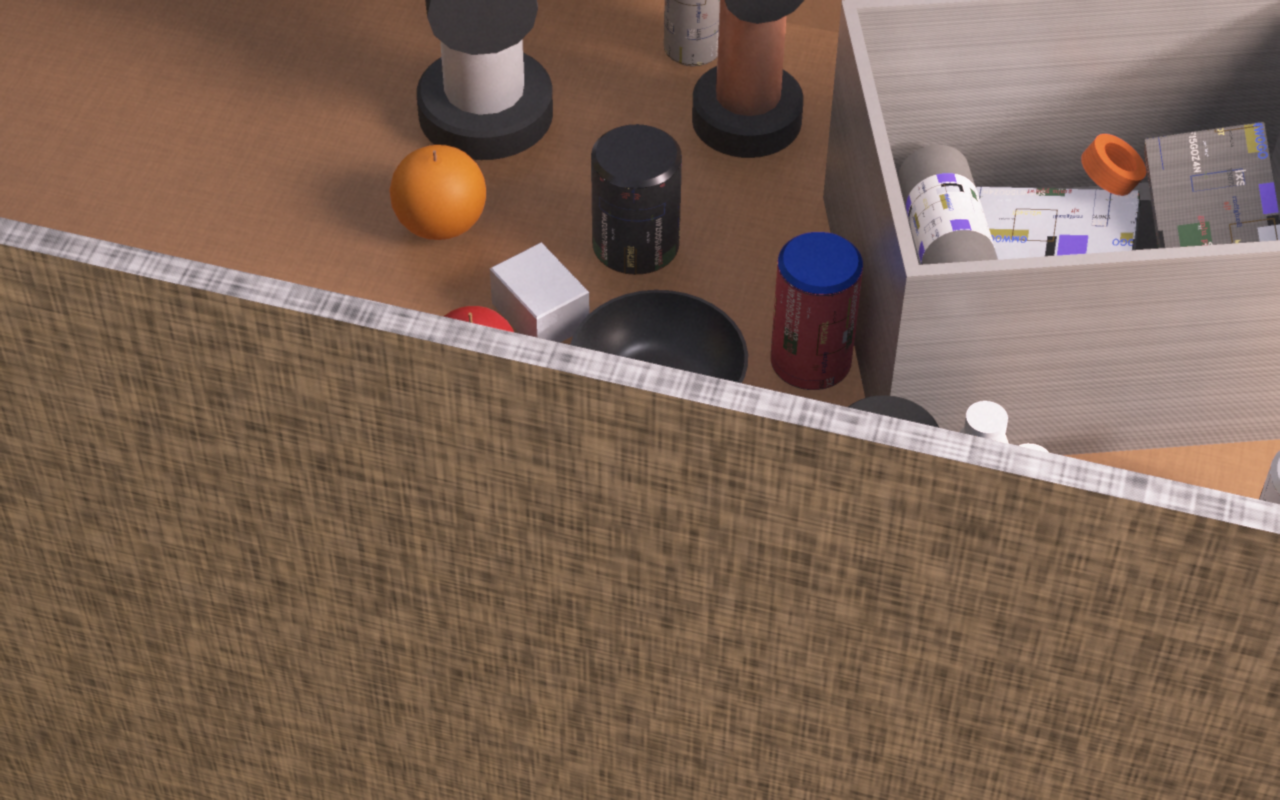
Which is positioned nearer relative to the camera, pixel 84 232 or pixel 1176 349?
pixel 1176 349

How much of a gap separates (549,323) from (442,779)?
378 mm

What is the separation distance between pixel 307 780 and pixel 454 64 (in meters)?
0.620

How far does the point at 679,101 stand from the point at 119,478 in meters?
0.731

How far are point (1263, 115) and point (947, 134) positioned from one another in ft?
0.893

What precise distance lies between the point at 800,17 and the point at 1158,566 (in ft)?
4.115

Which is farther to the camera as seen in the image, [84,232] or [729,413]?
[84,232]

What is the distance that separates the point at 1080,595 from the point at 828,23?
121.4cm

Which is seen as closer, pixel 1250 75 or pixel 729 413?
pixel 729 413

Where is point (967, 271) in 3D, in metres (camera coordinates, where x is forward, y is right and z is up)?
(1.622, 0.232, 0.091)

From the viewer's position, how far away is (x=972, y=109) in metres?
1.901

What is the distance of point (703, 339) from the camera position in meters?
1.853

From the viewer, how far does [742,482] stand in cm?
133.2

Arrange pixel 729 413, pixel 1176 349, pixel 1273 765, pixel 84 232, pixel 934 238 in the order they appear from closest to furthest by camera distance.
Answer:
pixel 729 413, pixel 1273 765, pixel 1176 349, pixel 934 238, pixel 84 232

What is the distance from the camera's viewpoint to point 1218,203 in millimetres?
1825

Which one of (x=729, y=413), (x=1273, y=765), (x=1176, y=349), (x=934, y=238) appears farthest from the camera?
(x=934, y=238)

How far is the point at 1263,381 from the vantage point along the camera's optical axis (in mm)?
1750

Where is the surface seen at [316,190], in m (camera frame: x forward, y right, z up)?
(1.980, -0.280, 0.182)

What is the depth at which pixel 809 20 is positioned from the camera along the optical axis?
2.425m

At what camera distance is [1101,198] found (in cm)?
188.4

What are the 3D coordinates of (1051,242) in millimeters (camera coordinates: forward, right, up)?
(1870, 337, 129)

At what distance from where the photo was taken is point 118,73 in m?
2.075

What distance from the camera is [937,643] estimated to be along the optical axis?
1.396 m
